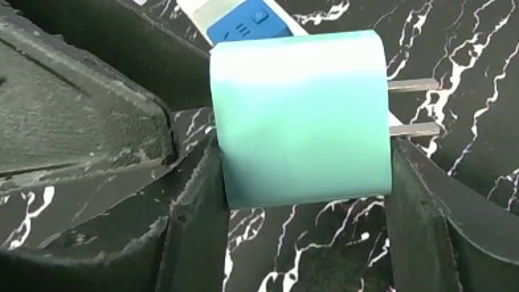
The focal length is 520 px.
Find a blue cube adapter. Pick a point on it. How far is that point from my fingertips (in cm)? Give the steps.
Where the fingertips would meet: pixel (308, 145), depth ≈ 14.9 cm
Blue cube adapter: pixel (299, 101), depth ≈ 12.2 cm
Ahead = object depth − fingertip depth = 12.2 − 14.9 = -2.7 cm
Right of the fingertips ≈ -0.2 cm
Down from the fingertips ≈ -1.4 cm
Total distance = √(ahead² + right² + down²) = √((-2.7)² + (-0.2)² + (-1.4)²) = 3.0 cm
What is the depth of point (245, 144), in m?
0.12
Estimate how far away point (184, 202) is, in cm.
9.4
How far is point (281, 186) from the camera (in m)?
0.13
